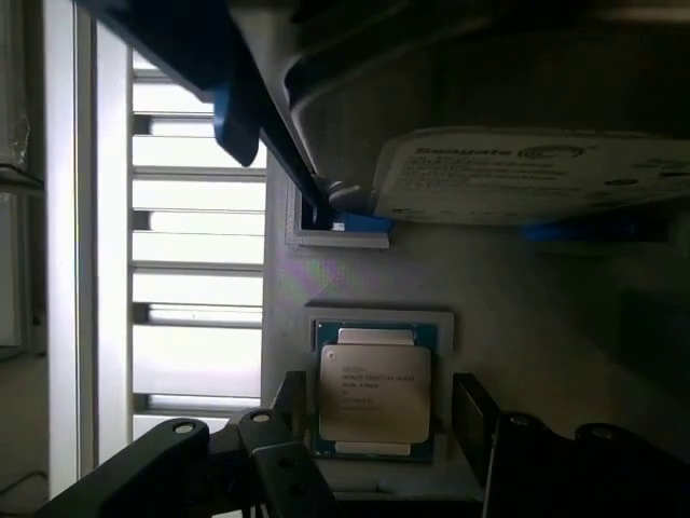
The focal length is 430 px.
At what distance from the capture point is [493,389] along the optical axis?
0.562ft

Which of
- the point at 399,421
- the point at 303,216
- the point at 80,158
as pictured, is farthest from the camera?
the point at 80,158

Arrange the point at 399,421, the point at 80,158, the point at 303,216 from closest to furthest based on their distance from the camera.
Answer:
the point at 303,216
the point at 399,421
the point at 80,158

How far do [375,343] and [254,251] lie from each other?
0.063 meters

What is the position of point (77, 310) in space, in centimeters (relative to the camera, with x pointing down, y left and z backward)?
(2.0, 11.5, -18.2)

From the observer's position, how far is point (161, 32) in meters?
0.031

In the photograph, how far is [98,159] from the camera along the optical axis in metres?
0.180

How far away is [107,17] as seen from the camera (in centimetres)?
2.9

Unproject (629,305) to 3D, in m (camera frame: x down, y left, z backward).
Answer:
(0.017, -0.114, -0.168)

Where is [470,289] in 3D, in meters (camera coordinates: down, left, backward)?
(0.010, -0.051, -0.169)

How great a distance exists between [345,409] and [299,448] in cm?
7.6

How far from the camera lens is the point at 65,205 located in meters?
0.178

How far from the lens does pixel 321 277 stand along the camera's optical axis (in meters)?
0.171

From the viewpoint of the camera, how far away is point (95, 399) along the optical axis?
0.186m

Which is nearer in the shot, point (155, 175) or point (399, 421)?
point (399, 421)

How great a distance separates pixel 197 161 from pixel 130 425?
0.119 meters

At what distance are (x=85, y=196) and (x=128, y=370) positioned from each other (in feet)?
0.254

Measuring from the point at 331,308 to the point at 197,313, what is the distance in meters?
0.061

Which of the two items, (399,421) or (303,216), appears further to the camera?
(399,421)

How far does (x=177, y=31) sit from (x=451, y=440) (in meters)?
0.176

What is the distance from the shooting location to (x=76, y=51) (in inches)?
6.92

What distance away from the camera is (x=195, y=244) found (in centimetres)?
18.0

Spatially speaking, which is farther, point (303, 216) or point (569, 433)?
point (569, 433)
